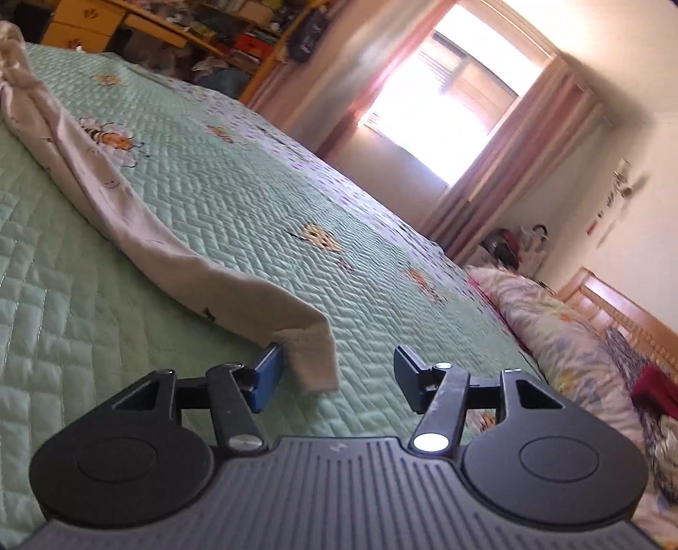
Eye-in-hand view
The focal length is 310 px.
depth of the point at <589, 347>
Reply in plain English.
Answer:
The distance between the camera and the point at <589, 347> comes out to 0.68 metres.
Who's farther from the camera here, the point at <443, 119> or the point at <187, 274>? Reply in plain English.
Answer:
Of the point at <443, 119> and the point at <187, 274>, the camera is farther from the point at <443, 119>.
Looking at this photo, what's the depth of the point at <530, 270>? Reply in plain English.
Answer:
In this image, the depth of the point at <530, 270> is roughly 2.09 metres.
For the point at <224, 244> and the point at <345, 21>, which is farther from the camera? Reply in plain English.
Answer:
Between the point at <224, 244> and the point at <345, 21>, the one lying at greater depth is the point at <345, 21>.
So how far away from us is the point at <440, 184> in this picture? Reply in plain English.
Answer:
Along the camera's viewing axis, the point at <440, 184> is 2.28 metres out.
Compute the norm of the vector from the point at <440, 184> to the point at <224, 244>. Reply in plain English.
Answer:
The point at <440, 184> and the point at <224, 244> are 2.29 metres apart.
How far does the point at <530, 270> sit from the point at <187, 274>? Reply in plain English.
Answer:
Straight-line distance, the point at <187, 274> to the point at <530, 270>: 2.46 metres.
